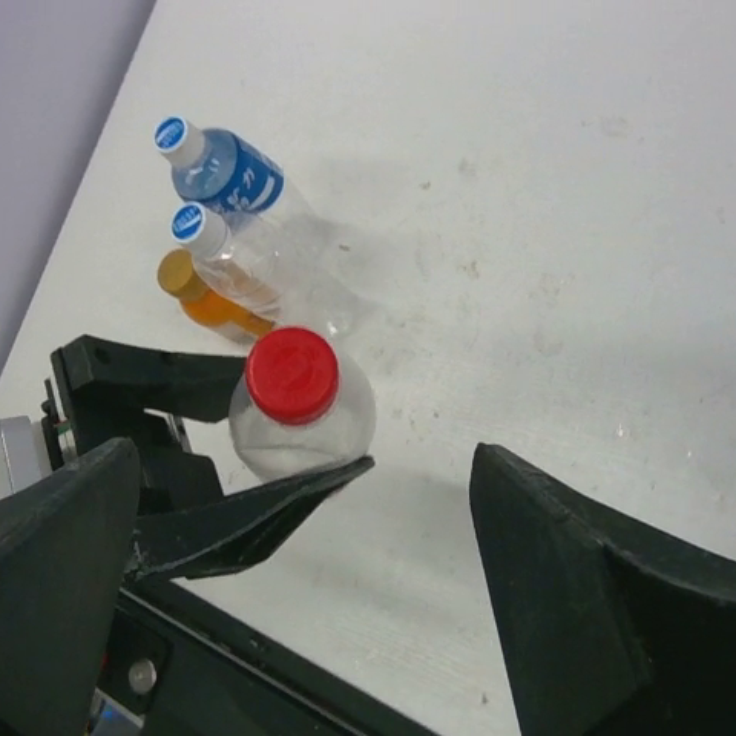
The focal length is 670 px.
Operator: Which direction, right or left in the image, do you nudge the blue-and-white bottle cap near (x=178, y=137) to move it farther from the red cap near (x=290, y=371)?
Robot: left
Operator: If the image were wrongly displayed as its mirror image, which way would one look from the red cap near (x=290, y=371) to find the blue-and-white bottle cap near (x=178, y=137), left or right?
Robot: right
